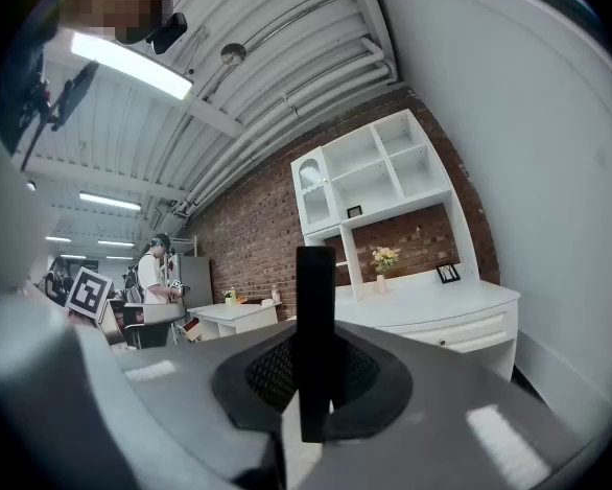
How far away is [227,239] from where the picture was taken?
223.6cm

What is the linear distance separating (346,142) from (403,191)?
56.3 centimetres

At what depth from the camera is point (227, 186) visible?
93.18 inches

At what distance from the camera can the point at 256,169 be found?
1.993 meters

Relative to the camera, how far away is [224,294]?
202.9cm

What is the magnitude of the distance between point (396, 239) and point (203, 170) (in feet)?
9.810

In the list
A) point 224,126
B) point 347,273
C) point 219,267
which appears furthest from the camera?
point 219,267

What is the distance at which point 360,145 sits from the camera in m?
1.059

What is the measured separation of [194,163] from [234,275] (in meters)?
1.902

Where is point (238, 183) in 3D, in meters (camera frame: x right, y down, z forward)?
(-1.026, -0.924, 2.199)

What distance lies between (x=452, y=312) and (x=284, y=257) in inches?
55.98

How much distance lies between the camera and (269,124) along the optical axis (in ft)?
5.163

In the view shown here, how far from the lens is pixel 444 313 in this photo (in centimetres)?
40.8

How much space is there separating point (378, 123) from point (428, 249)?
95.2cm

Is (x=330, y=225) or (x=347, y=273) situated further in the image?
(x=347, y=273)

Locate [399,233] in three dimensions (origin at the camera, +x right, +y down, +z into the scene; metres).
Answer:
(0.688, -0.082, 1.047)

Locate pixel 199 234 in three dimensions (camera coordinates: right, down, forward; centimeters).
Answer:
(-212.0, -19.7, 284.1)

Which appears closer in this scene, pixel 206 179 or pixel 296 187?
pixel 296 187

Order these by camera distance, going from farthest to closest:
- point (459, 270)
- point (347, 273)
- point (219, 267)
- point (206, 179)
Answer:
1. point (219, 267)
2. point (206, 179)
3. point (347, 273)
4. point (459, 270)

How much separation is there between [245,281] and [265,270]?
406 mm

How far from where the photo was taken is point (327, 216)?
102.2cm

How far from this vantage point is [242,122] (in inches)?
64.78

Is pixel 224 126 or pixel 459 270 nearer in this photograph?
pixel 459 270
